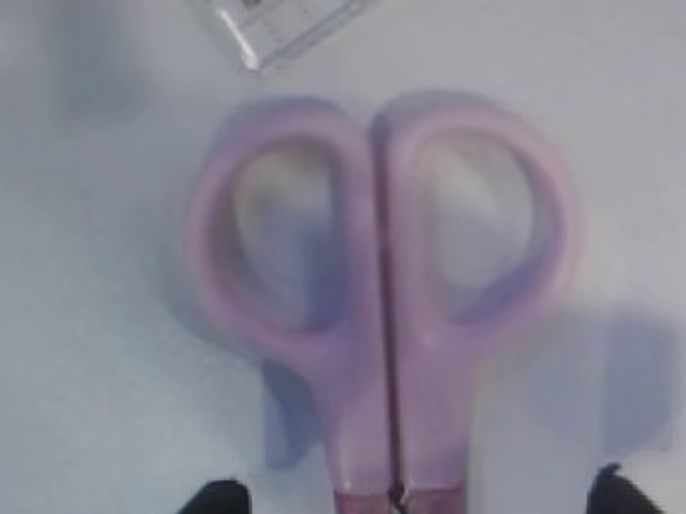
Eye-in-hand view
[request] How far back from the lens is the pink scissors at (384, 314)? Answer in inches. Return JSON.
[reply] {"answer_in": 5.0}
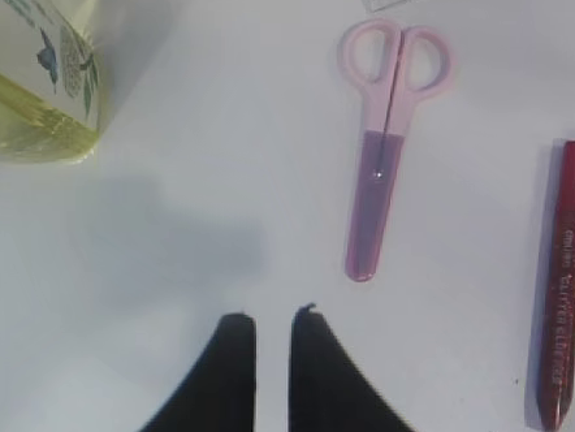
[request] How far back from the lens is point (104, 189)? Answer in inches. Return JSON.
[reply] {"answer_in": 11.7}
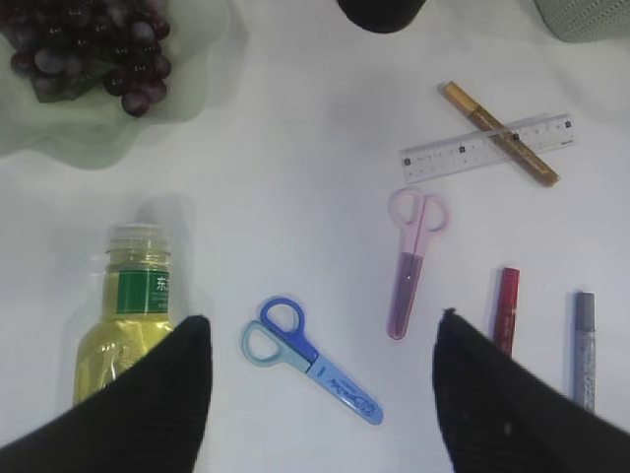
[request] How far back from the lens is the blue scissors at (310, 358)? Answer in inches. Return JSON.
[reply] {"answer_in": 14.0}
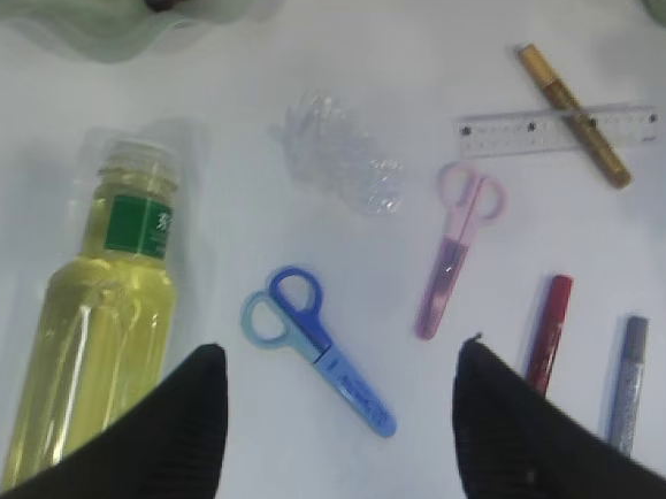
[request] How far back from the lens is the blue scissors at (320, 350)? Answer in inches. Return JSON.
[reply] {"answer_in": 13.6}
